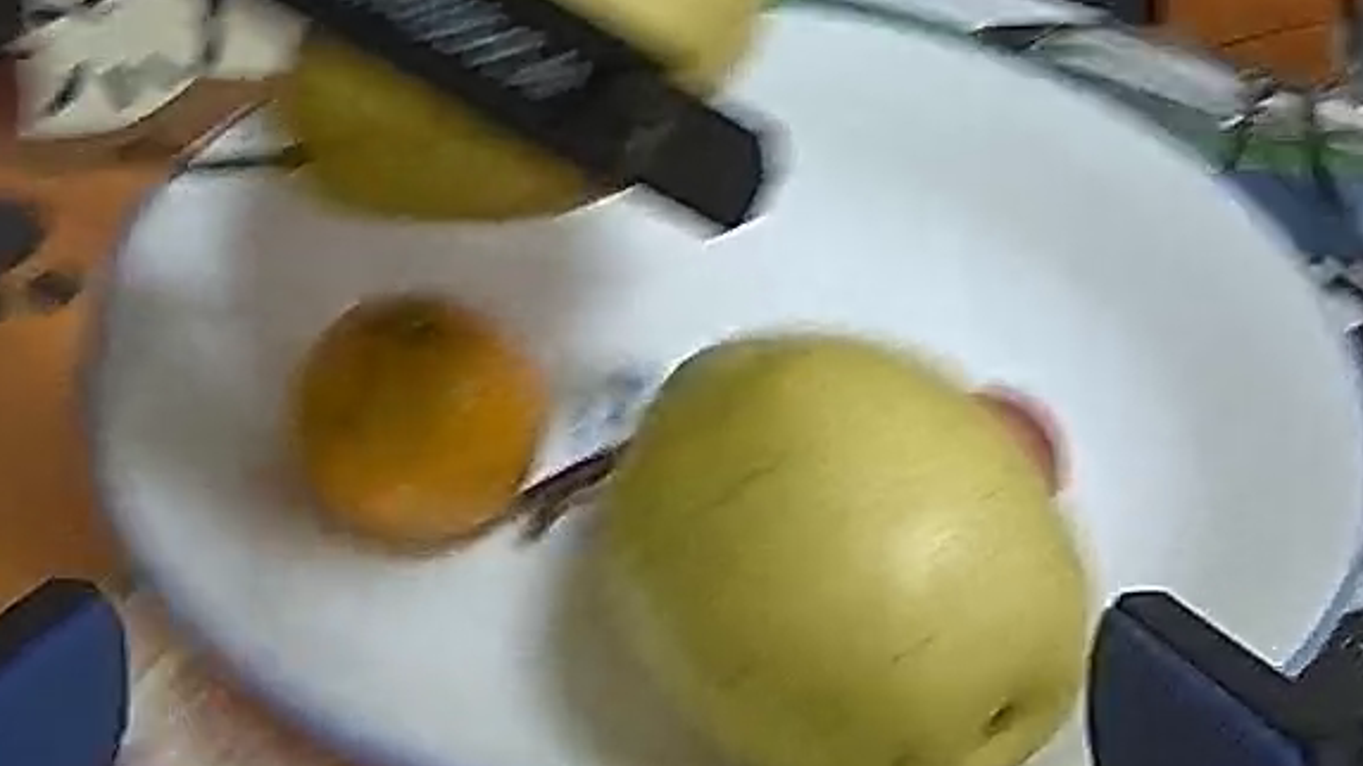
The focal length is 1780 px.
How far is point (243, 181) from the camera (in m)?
0.31
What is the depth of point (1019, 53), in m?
0.42
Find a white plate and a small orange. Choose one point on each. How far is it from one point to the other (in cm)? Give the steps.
White plate: pixel (966, 208), depth ≈ 33.9 cm
Small orange: pixel (424, 412), depth ≈ 26.7 cm
Gap in the image plane ≈ 10.2 cm
Depth gap = 33.9 - 26.7 = 7.2 cm
Straight-line distance = √(gap in the image plane² + depth gap²) = √(10.2² + 7.2²) = 12.5 cm
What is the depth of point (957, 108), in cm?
34.7
